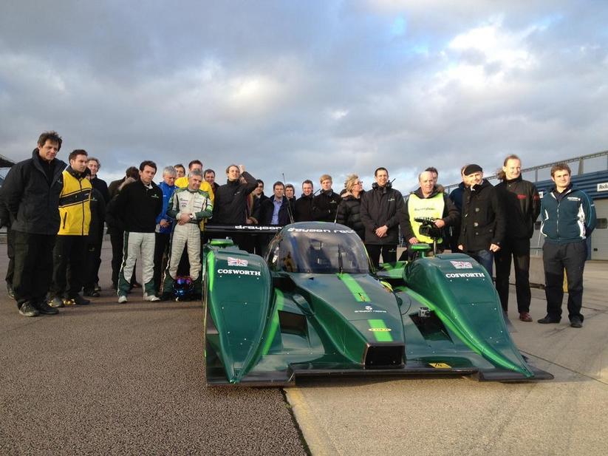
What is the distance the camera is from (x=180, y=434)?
2363 mm

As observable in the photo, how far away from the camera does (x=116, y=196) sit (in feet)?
21.7

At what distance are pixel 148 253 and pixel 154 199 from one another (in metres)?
0.82

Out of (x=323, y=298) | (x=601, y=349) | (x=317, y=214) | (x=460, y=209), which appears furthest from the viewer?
(x=317, y=214)

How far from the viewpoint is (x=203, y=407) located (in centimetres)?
273

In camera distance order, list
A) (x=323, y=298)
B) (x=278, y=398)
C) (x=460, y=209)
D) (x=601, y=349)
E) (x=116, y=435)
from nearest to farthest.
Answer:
(x=116, y=435) → (x=278, y=398) → (x=323, y=298) → (x=601, y=349) → (x=460, y=209)

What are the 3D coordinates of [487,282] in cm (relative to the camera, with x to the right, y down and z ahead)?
(163, 49, 398)

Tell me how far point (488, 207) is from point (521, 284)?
43.8 inches

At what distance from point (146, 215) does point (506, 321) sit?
4.95m

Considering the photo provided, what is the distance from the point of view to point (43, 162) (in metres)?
5.58

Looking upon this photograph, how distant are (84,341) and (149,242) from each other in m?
2.45

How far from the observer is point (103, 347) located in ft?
13.5

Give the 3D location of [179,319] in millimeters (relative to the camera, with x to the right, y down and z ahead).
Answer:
(-1516, 1112, 5438)

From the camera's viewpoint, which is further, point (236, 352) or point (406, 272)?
point (406, 272)

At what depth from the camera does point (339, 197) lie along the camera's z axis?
8273 mm

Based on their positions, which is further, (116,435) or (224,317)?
(224,317)

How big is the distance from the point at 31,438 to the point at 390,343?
212 cm

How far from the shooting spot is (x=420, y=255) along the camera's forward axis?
526 cm

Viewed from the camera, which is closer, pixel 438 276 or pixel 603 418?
pixel 603 418

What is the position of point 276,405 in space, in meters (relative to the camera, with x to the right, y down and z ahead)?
(-0.17, 1.11, 2.79)

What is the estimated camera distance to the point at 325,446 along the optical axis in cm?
227

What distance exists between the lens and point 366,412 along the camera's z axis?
270 centimetres

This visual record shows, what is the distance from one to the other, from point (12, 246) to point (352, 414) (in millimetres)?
5701
